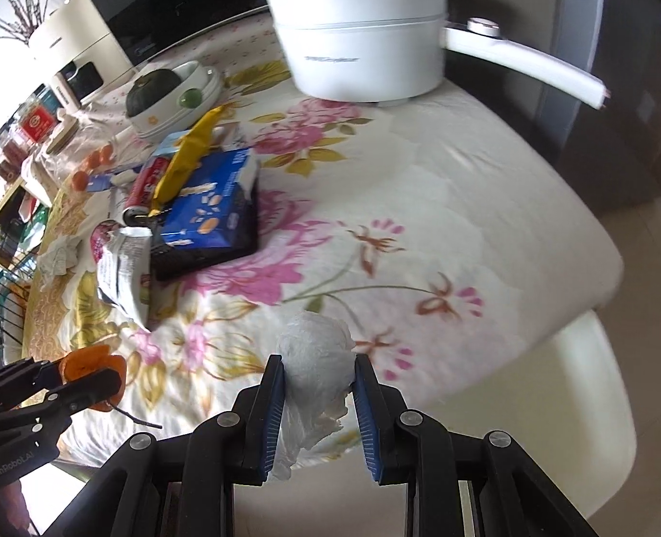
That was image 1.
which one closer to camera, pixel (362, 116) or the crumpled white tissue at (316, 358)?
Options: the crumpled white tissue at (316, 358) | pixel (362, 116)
the crumpled white tissue at (316, 358)
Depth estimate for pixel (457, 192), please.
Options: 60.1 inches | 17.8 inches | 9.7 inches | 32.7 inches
9.7 inches
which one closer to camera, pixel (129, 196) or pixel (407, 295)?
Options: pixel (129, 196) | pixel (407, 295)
pixel (407, 295)
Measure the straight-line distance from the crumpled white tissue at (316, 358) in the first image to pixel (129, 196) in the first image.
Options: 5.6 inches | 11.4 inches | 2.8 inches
11.4 inches
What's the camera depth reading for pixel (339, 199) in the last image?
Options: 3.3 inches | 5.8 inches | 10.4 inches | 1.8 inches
10.4 inches
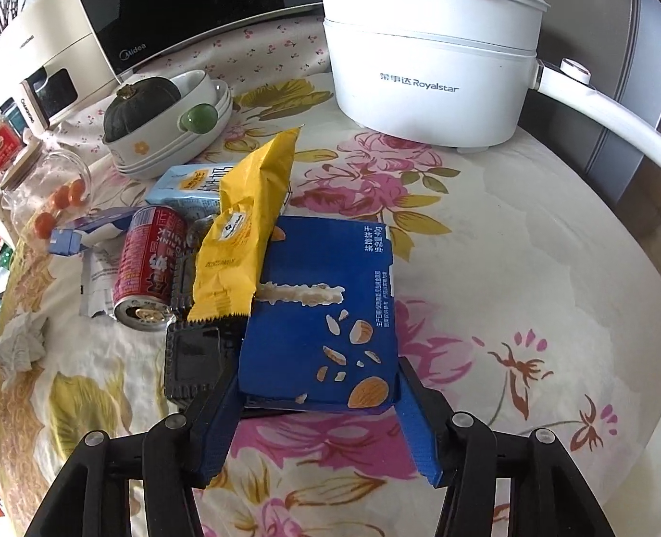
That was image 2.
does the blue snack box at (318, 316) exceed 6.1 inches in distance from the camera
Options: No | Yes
No
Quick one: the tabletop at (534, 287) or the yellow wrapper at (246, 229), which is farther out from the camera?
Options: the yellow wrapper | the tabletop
the tabletop
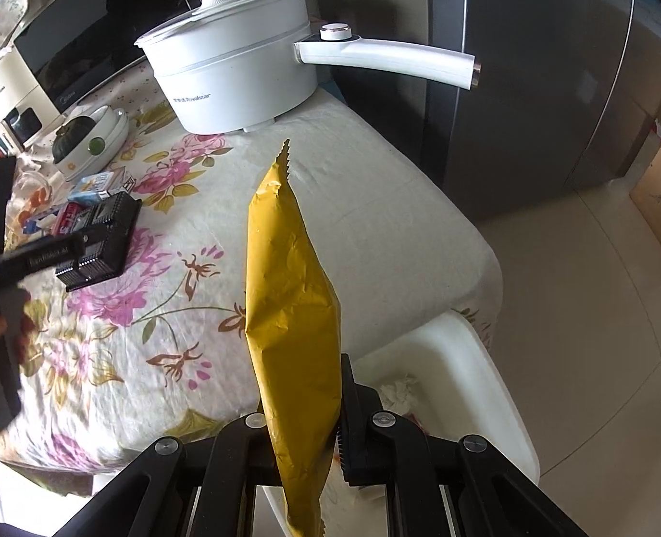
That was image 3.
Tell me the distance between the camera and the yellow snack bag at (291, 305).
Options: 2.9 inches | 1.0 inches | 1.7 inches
2.9 inches
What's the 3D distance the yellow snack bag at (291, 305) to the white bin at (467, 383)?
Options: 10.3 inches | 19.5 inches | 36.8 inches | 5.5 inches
10.3 inches
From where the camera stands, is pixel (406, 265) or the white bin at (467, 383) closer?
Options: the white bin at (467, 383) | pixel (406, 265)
pixel (406, 265)
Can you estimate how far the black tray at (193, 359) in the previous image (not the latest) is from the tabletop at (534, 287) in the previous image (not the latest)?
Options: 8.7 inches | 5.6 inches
8.7 inches
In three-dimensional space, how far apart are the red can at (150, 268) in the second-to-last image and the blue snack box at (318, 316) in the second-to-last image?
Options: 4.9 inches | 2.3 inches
4.9 inches
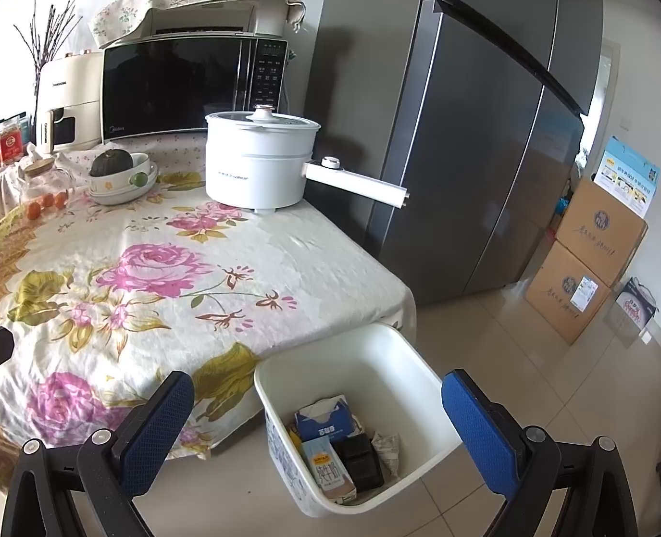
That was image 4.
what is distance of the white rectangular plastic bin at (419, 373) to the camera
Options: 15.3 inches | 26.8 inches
15.3 inches
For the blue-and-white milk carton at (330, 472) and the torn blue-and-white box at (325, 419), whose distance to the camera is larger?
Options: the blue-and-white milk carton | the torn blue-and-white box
the torn blue-and-white box
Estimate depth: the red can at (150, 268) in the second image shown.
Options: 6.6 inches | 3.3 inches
6.6 inches
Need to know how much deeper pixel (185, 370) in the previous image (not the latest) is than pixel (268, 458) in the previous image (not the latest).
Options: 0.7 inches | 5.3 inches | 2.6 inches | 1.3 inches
5.3 inches
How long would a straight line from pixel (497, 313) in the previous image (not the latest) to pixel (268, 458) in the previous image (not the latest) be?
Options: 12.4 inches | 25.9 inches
12.4 inches
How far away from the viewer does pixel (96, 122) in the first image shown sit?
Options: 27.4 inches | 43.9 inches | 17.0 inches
17.0 inches
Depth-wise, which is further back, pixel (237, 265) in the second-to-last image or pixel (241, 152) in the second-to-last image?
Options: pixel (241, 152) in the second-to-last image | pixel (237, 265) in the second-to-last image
pixel (241, 152) in the second-to-last image
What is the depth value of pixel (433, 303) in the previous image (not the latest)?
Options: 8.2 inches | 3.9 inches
8.2 inches
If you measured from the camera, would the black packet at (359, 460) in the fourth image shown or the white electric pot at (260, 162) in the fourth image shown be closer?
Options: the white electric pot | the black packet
the black packet
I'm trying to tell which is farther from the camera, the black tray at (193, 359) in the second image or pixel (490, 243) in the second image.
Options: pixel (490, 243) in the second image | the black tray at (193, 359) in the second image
pixel (490, 243) in the second image
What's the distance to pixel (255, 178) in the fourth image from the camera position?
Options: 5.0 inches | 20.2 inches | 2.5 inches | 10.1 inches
20.2 inches
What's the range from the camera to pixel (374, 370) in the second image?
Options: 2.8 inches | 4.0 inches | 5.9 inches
4.0 inches
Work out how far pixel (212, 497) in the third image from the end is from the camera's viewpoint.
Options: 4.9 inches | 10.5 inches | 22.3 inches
4.9 inches
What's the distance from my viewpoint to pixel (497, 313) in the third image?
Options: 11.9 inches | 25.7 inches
11.9 inches
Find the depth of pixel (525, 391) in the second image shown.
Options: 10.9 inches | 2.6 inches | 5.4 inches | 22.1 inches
5.4 inches
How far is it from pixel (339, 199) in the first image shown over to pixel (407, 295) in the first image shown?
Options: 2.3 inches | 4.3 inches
4.3 inches
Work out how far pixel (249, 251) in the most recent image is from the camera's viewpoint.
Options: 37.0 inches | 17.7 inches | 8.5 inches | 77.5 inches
17.7 inches
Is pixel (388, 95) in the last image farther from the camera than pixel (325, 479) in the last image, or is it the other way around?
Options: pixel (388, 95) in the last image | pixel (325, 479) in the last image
pixel (388, 95) in the last image
